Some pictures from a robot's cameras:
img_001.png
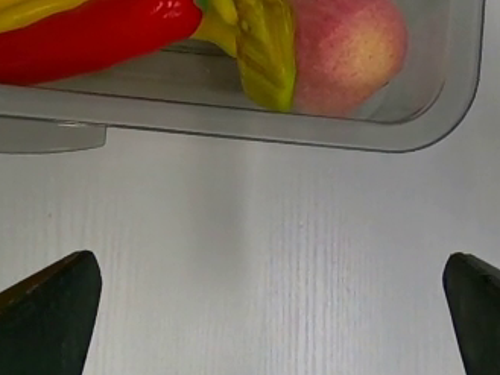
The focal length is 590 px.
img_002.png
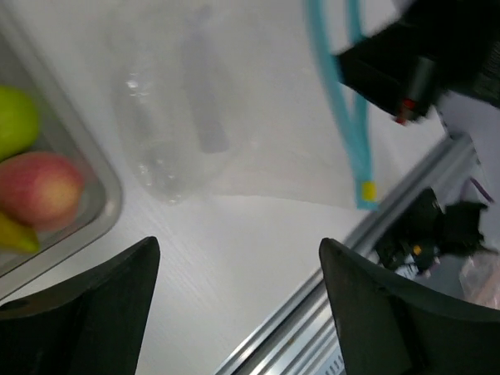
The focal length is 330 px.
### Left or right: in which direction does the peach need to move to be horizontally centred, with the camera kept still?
Right

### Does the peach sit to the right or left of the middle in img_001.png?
Right

